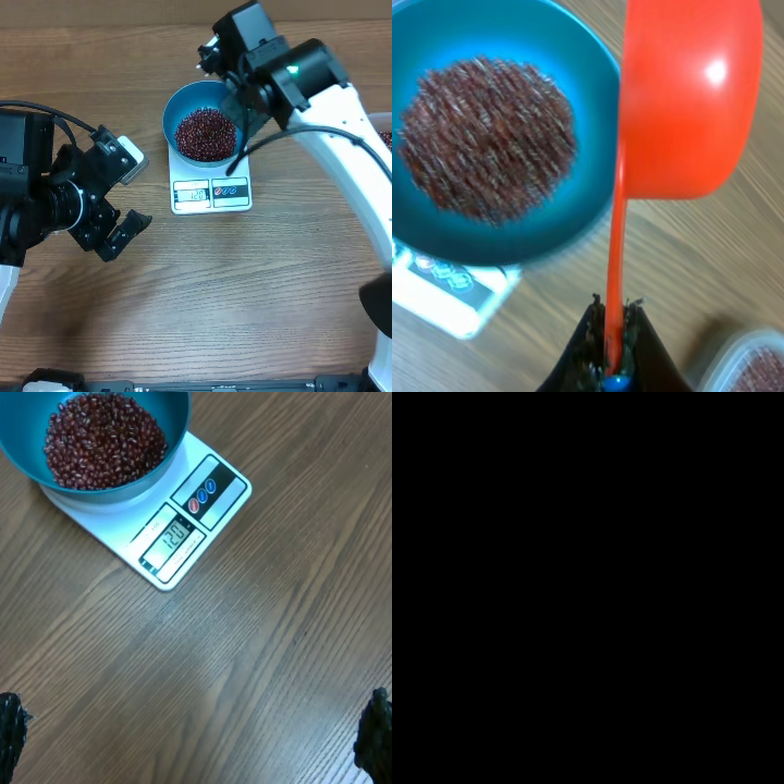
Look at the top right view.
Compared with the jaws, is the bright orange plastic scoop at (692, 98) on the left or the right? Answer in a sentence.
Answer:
In this image, the bright orange plastic scoop at (692, 98) sits on the gripper's right.
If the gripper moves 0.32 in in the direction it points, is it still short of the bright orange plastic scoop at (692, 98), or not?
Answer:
yes
